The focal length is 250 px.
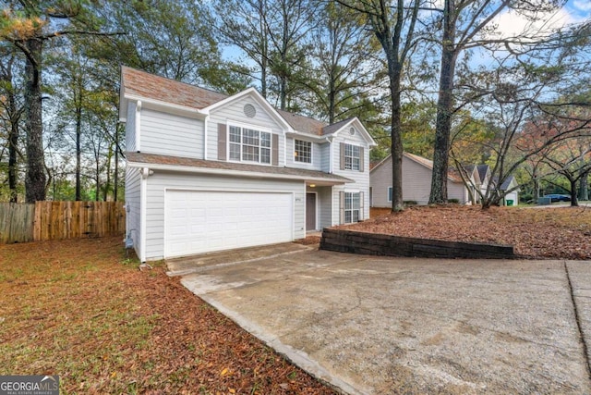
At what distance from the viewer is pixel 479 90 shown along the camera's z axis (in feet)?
28.6

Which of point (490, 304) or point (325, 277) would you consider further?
point (325, 277)

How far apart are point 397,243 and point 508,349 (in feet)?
14.9

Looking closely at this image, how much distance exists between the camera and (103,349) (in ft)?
8.96

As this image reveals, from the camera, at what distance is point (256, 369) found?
2291mm

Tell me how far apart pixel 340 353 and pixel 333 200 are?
412 inches

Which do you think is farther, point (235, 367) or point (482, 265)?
point (482, 265)

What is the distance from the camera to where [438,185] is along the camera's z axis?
1108 cm

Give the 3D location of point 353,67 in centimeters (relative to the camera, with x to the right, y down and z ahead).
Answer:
(390, -880, 1700)

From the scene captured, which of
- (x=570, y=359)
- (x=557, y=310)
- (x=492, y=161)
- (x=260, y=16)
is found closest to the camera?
(x=570, y=359)

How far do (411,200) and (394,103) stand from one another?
41.8ft

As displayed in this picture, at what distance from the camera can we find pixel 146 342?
283 cm

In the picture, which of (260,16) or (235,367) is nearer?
(235,367)

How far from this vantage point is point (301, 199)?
10.4m

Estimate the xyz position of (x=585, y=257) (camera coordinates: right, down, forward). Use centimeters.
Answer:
(554, 115, 480)

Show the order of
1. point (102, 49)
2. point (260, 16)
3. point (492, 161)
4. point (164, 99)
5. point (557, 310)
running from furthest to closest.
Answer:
point (492, 161), point (260, 16), point (102, 49), point (164, 99), point (557, 310)

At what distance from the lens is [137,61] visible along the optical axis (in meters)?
14.3

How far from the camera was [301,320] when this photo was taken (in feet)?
10.3

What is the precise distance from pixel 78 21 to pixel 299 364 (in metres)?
12.3

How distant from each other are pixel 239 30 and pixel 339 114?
28.3ft

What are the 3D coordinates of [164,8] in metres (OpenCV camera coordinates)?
(-7.42, -10.70, 14.29)

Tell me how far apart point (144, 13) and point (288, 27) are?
27.8ft

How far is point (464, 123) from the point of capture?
447 inches
